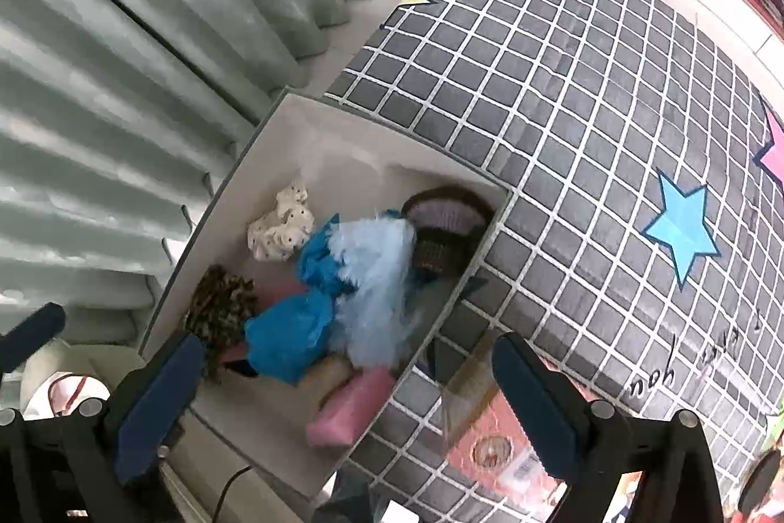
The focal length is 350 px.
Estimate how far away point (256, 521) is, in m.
0.593
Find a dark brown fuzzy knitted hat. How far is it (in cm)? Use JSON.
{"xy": [450, 219], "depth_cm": 27.0}
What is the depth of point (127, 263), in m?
0.858
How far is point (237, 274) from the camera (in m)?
0.360
